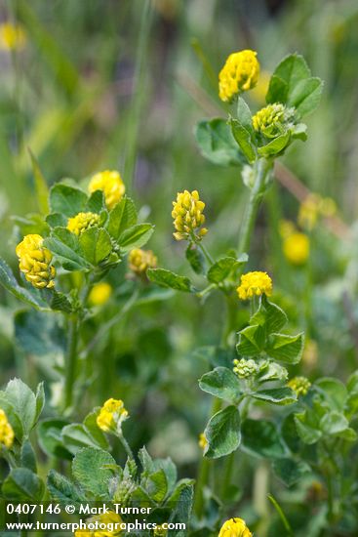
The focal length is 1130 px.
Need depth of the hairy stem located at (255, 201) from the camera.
Depth: 15.7 cm.

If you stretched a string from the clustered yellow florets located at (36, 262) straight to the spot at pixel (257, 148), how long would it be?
About 3.3 cm, straight-line.

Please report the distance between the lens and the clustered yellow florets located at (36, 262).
The clustered yellow florets located at (36, 262) sits about 14.6 cm away.

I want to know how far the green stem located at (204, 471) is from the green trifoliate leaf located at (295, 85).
Roughly 5.7 cm in a straight line.

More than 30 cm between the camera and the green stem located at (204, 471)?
Nope

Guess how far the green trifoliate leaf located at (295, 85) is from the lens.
I'd say 16.0 cm.

